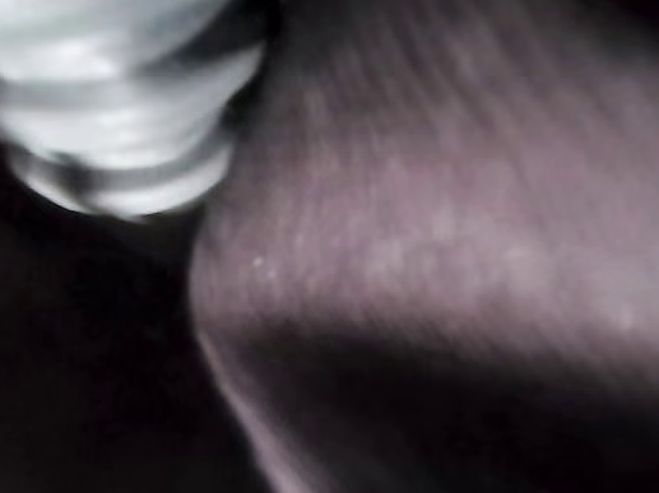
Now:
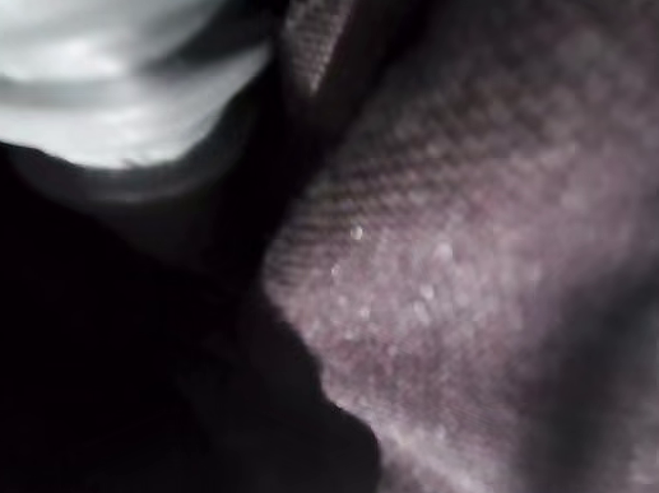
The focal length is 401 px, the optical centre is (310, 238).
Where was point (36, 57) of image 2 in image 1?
on the gripper
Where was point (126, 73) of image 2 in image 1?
moved
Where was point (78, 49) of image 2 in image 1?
on the gripper
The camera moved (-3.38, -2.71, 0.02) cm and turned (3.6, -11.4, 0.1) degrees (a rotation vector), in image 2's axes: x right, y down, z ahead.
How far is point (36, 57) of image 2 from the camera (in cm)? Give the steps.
Match in image 1: it moves with the camera, so can't triangulate
Depth ≈ 6.3 cm
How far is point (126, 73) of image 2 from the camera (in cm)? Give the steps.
Match in image 1: it moved, so can't triangulate
Depth ≈ 6.4 cm
